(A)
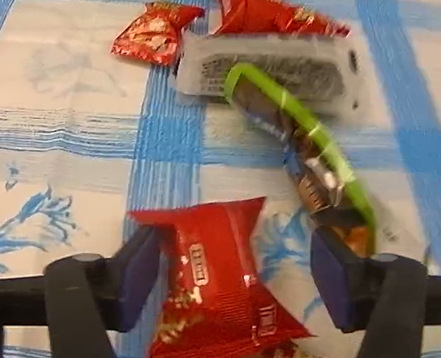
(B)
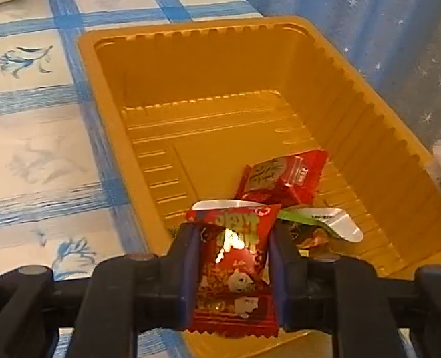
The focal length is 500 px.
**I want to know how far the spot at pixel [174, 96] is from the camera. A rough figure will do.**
43cm

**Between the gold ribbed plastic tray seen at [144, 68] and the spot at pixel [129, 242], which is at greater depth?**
the gold ribbed plastic tray seen at [144, 68]

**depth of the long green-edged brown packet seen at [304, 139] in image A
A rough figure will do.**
18cm

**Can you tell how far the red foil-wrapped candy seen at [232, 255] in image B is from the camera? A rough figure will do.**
15cm

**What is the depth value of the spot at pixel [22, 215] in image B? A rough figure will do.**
33cm

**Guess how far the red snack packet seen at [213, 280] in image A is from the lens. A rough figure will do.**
15cm

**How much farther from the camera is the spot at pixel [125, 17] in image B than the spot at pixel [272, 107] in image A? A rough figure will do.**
32cm

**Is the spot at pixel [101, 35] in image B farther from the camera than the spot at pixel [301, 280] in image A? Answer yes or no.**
yes

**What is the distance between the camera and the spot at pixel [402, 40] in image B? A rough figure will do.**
107cm

